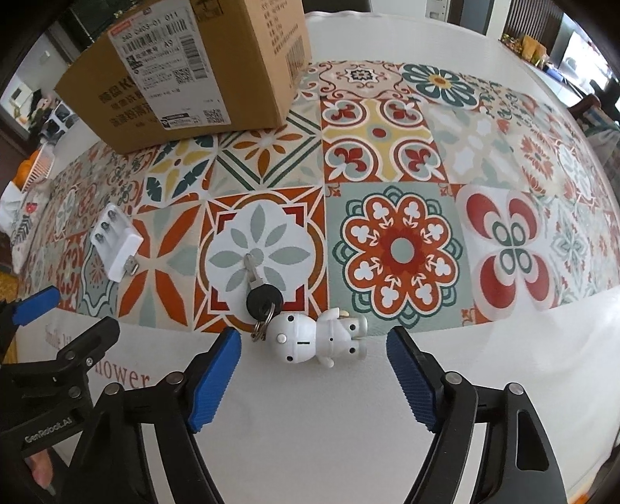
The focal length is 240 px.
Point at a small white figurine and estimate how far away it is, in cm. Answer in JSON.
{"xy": [295, 338], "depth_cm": 10.8}
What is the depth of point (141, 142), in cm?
18.6
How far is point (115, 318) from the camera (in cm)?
15.5
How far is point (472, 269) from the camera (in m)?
0.131
